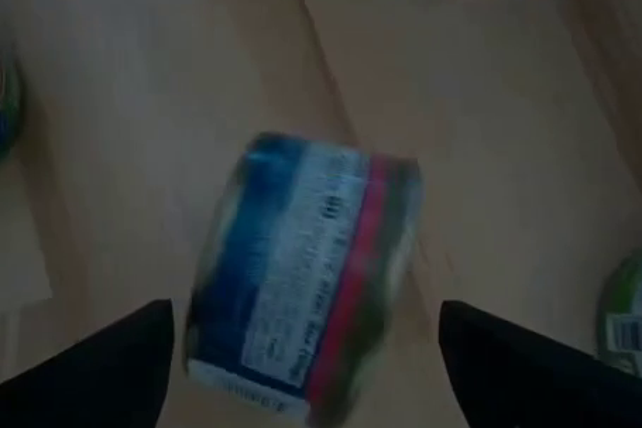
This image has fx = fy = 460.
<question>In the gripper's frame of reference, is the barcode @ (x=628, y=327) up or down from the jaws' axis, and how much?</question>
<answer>Down 1.3 inches</answer>
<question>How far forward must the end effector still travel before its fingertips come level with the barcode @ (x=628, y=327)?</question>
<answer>Around 1.9 inches</answer>
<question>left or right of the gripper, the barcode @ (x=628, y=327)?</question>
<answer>Right</answer>
